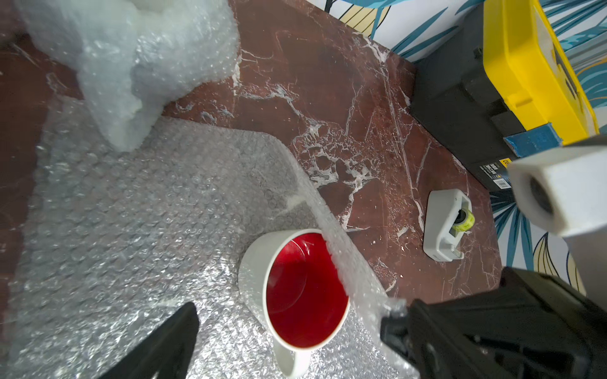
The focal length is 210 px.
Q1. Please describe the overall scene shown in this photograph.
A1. A white mug with a red interior lies on its side on a sheet of bubble wrap, which is spread over a reddish-brown table with pale veins. A bundle of bubble wrap rests near the upper left, while a black and yellow box and a small pale tape dispenser are on the right. Dark gripper fingers are visible along the lower edge.

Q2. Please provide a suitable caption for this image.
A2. A robotic gripper is positioned over a mug lying on bubble wrap.

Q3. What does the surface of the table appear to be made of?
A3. The table surface appears to be made of reddish-brown marble or a material patterned to resemble it.

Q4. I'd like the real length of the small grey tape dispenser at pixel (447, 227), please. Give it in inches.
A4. Around 4.7 inches.

